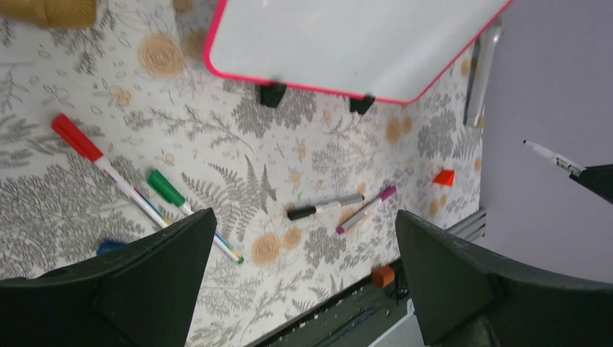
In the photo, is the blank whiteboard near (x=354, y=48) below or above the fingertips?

Above.

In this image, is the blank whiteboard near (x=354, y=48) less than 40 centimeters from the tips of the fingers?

Yes.

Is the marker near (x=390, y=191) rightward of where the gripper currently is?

Yes.

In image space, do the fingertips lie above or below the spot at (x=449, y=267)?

Above.

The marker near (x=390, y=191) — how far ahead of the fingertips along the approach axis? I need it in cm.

23.6

